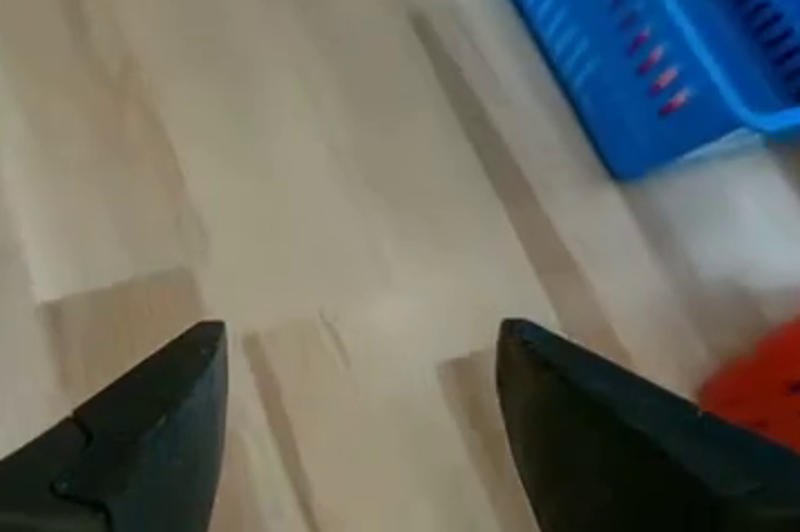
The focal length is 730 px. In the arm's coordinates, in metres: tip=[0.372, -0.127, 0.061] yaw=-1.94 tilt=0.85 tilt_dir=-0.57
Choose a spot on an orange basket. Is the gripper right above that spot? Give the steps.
Orange basket: pixel (798, 390)
Going straight down, the gripper lands at: (281, 437)
Gap right in the image ≈ 0.119 m
Gap up in the image ≈ 0.009 m
Image right, in the arm's axes = (cos(yaw), sin(yaw)) = (cos(-1.94), sin(-1.94)) = (-0.361, -0.933)
Image up, in the arm's axes = (-sin(yaw), cos(yaw)) = (0.933, -0.361)
Move = gap right × image right + gap up × image up = 0.119 × (-0.361, -0.933) + 0.009 × (0.933, -0.361) = (-0.035, -0.114) m
Goal = tip + move = (0.372, -0.127) + (-0.035, -0.114) = (0.337, -0.241) m
Distance to move = √((-0.035)² + (-0.114)²) = 0.119 m
Lined up (within 0.02 m)? 0.119 ≥ 0.02, so no
